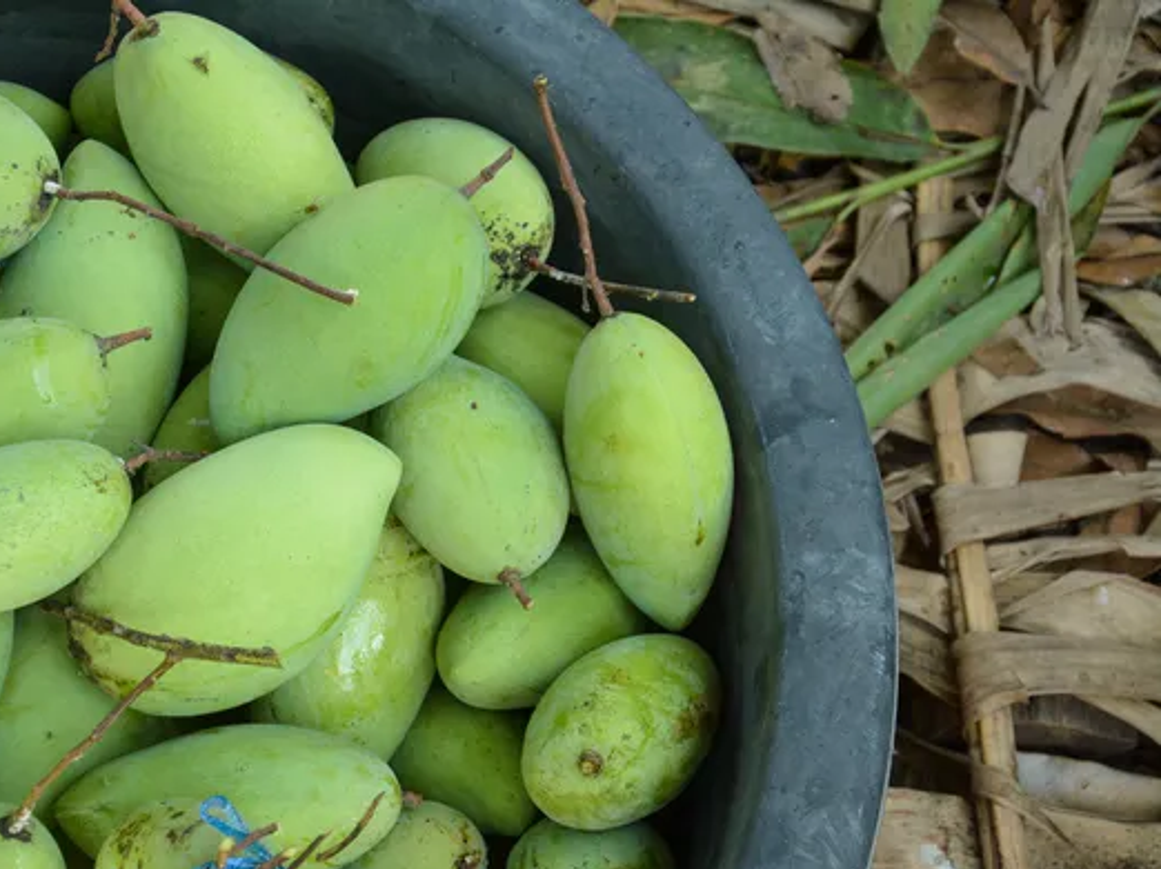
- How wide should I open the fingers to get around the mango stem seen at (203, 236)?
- 4 mm
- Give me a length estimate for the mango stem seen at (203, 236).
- 121 mm
